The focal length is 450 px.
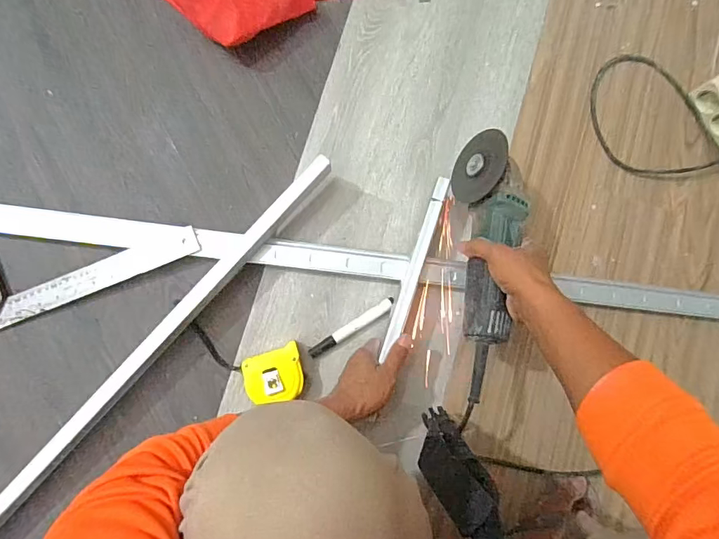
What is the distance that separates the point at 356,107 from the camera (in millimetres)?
684

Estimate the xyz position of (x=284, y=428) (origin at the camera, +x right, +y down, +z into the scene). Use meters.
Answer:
(-0.048, 0.100, 0.284)

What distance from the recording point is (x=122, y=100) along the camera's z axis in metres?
0.645

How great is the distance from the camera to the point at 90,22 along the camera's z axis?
652 millimetres

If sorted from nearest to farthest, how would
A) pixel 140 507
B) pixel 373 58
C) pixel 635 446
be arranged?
pixel 140 507 → pixel 635 446 → pixel 373 58

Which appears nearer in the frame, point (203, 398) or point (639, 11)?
point (203, 398)

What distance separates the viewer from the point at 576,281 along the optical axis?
2.266 ft

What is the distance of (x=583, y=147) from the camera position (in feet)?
2.351

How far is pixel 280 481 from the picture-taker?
0.830 feet

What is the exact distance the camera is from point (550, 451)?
0.655 m

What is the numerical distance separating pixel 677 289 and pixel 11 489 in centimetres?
95.4

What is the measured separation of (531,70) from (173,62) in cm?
54.8

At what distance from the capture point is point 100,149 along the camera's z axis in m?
0.636

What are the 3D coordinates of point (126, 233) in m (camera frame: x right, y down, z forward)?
(-0.324, -0.050, 0.626)

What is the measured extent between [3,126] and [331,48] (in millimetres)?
478

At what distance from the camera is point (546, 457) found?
65.5 centimetres

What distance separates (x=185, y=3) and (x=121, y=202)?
0.291 meters

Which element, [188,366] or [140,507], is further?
[188,366]

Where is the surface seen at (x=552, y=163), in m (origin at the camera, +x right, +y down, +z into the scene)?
(0.304, -0.167, 0.709)

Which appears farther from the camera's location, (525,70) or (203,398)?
(525,70)

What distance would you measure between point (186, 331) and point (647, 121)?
78.1 cm

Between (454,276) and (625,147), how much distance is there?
0.357 meters

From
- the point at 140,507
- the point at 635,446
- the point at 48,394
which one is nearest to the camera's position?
the point at 140,507
